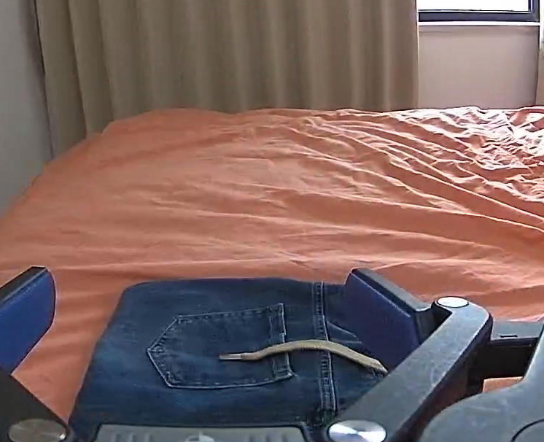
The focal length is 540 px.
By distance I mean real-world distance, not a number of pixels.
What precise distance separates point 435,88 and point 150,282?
1.650m

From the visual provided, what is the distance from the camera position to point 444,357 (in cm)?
8.6

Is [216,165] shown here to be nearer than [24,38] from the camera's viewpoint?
Yes

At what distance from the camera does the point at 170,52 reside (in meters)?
1.812

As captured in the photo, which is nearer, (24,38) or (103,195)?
(103,195)

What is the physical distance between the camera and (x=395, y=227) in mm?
816

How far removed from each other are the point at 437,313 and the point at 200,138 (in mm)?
1132

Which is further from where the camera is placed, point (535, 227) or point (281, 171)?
point (281, 171)

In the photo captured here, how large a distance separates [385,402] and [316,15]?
1.841 m

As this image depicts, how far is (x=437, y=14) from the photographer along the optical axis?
191.3cm

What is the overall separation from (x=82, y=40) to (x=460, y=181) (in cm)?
143.8

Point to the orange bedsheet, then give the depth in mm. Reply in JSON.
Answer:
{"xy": [343, 198], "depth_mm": 872}

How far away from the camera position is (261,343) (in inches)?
21.26

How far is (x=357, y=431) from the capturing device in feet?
0.223

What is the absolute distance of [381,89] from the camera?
73.48 inches

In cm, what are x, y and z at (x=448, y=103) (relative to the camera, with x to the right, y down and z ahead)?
(69.9, -43.7, 200.3)

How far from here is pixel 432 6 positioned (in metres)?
1.929

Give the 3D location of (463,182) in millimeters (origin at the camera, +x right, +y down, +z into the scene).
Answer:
(352, -62, 951)
